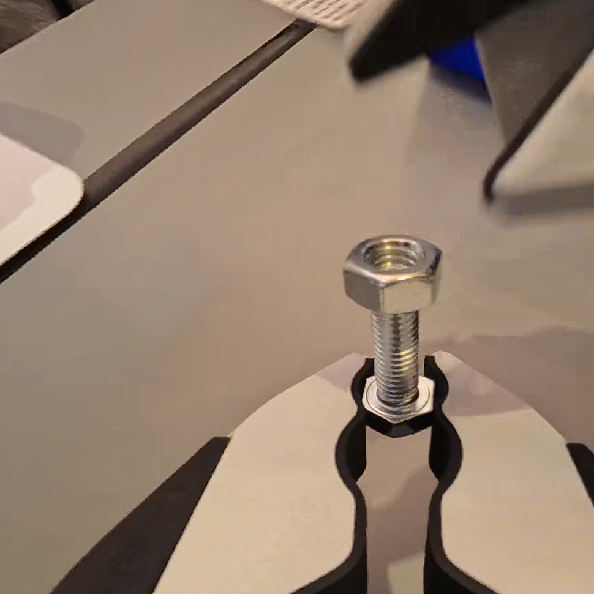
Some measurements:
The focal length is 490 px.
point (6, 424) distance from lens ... 0.27 m.
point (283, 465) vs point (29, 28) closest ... Point (283, 465).
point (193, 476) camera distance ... 0.09 m.
